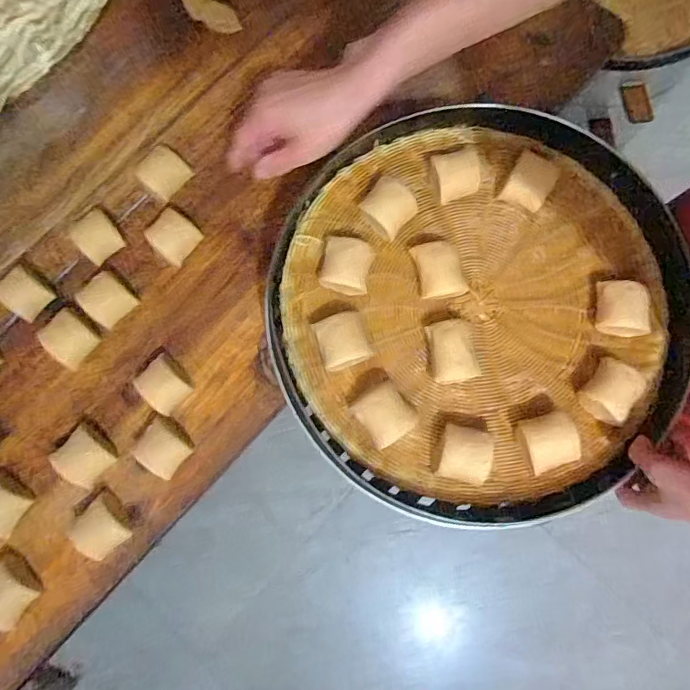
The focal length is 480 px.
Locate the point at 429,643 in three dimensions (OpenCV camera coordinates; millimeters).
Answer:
(200, 706, 1139)

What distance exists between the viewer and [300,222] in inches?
21.72

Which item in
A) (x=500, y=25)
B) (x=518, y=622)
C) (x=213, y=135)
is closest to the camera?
(x=500, y=25)

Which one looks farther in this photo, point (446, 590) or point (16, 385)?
point (446, 590)

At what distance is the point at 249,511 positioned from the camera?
1.168 meters

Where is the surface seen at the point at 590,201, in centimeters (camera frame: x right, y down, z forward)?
(29.5, -17.2, 57.8)

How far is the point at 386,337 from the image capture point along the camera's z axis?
54.3 cm

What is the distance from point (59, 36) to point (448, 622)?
1.365 meters

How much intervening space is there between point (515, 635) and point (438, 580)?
21.5 centimetres

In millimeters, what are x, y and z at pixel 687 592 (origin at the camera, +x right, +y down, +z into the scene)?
(869, 629, 1222)

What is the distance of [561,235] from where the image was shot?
0.568 m

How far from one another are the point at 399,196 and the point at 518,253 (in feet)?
0.517

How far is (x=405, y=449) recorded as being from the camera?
20.46 inches

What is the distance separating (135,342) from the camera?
60.6cm

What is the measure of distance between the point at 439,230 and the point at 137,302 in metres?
0.387

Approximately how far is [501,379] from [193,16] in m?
0.657

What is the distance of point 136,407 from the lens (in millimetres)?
587

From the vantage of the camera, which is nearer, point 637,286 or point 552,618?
point 637,286

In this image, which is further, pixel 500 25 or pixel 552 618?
pixel 552 618

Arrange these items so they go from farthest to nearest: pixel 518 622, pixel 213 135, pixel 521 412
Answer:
pixel 518 622 > pixel 213 135 > pixel 521 412

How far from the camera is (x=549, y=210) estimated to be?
1.864 feet

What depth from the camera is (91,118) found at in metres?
0.680

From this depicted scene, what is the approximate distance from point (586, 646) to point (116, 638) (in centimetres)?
109.7
